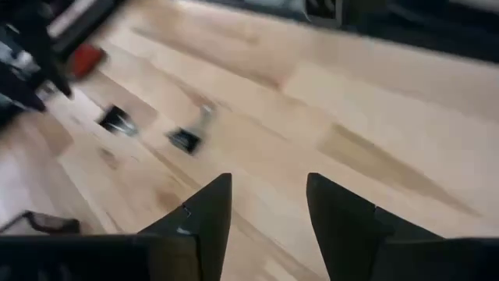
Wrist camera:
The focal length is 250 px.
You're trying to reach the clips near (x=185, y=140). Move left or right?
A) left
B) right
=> A
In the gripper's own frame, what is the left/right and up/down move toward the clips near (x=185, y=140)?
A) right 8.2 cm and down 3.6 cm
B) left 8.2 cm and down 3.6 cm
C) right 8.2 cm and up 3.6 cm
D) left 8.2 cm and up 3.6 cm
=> B
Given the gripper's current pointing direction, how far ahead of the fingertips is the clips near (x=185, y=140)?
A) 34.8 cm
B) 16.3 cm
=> B
